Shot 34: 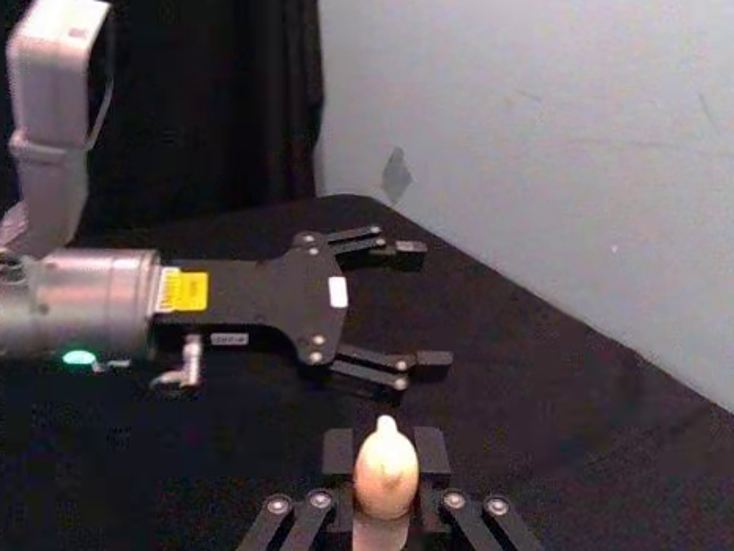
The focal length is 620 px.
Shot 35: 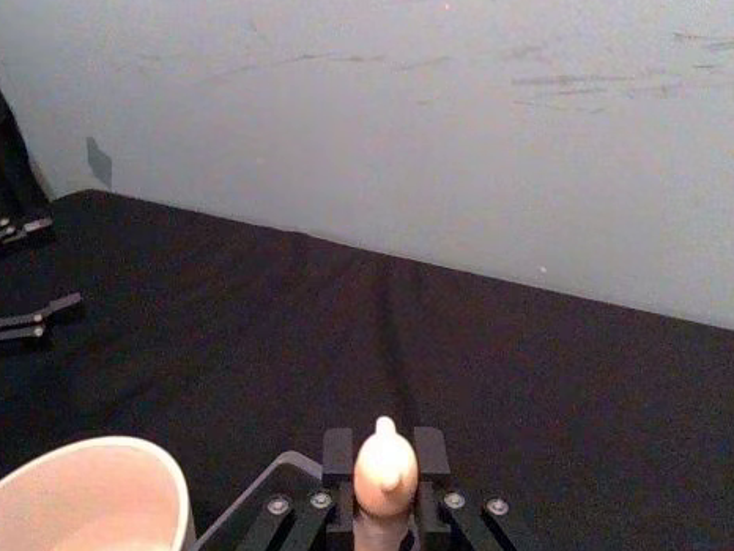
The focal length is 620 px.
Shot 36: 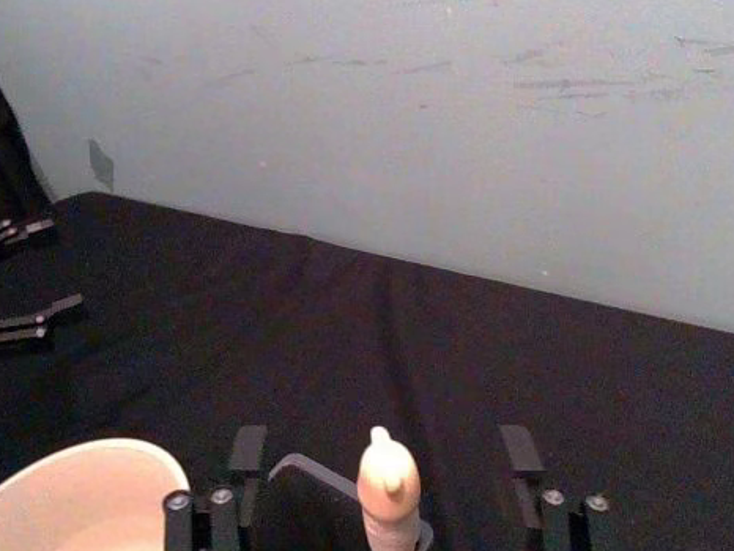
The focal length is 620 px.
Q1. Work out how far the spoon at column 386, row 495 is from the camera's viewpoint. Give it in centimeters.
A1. ~16.6 cm

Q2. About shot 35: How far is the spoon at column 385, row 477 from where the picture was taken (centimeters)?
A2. ~14.4 cm

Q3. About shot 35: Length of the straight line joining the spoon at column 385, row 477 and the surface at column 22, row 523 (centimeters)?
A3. ~26.5 cm

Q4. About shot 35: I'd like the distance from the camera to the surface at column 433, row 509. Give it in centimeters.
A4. ~14.0 cm

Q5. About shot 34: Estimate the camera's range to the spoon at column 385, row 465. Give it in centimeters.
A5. ~14.4 cm

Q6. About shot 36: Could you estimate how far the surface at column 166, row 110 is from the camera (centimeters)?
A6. ~65.4 cm

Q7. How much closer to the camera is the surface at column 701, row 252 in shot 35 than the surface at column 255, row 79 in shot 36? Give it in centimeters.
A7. 15.6 cm

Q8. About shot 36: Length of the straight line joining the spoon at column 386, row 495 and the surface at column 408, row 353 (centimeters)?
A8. ~27.5 cm

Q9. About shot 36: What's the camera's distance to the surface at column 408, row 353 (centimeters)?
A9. ~44.0 cm

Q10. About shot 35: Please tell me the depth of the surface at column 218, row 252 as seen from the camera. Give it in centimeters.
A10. ~62.4 cm

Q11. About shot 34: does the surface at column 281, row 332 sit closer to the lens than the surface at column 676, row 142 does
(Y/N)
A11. Y

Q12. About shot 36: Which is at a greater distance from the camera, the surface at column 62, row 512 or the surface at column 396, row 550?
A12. the surface at column 62, row 512

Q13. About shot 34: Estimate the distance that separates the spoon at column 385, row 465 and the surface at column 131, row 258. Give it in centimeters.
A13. ~20.0 cm

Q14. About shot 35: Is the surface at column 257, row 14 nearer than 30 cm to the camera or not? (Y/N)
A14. N

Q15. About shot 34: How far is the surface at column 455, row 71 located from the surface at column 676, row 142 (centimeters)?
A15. ~25.8 cm

